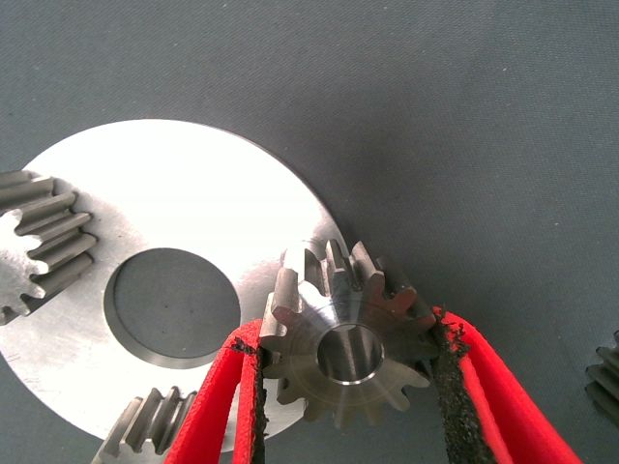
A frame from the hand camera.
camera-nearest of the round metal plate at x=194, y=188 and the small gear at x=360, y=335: small gear
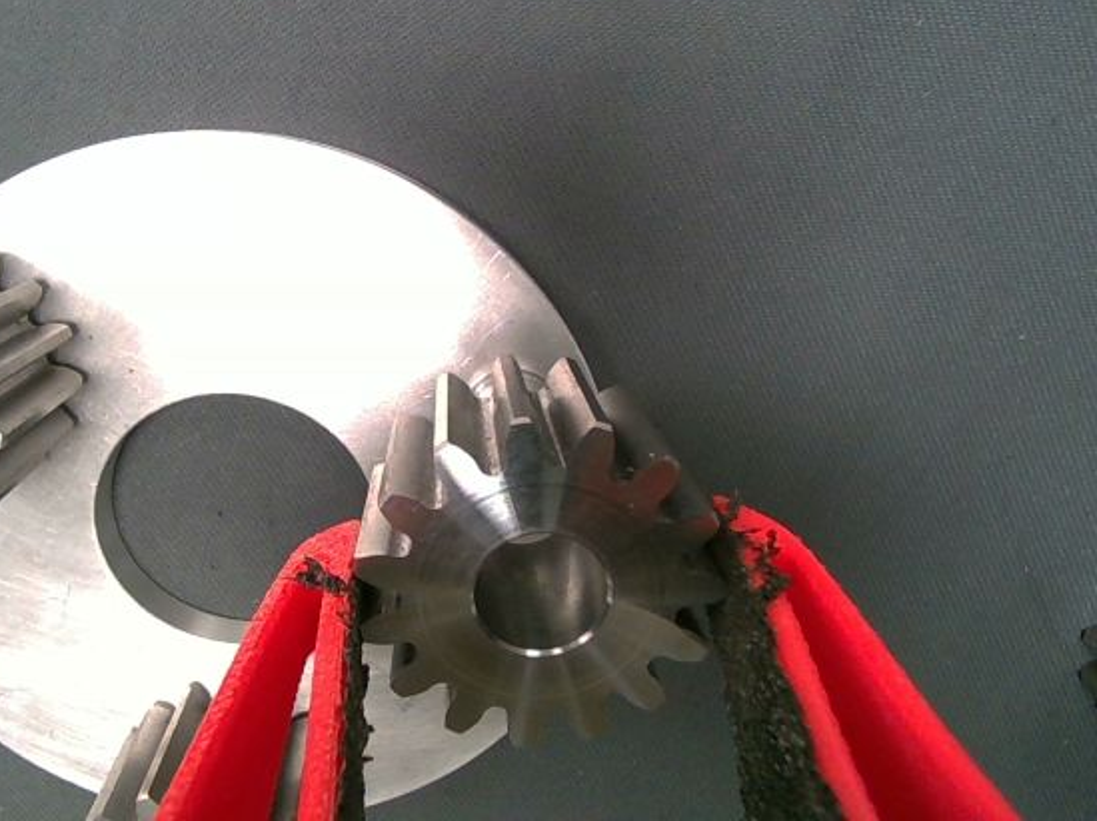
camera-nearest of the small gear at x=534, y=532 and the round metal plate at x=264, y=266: small gear
